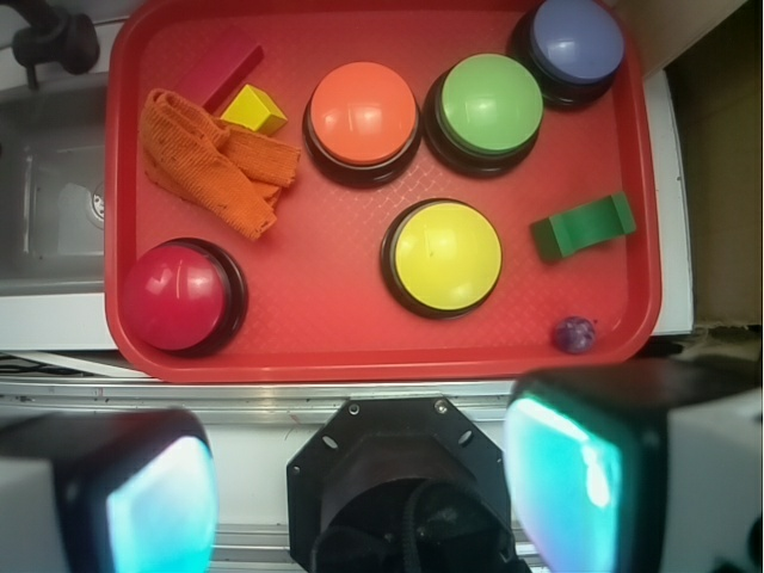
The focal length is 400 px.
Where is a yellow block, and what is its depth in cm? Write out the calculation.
Location: (253, 110)
Edge pixels: (233, 98), (276, 130)
Apparent size = √((276 − 233)² + (130 − 98)²) = 54 px
Real size ≈ 3.6 cm
Distance from the camera = focal length × real size ÷ apparent size = 400 × 3.6 ÷ 54 = 26.7 cm
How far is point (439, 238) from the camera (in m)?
0.264
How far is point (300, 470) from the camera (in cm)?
25.7
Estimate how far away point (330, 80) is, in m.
0.261
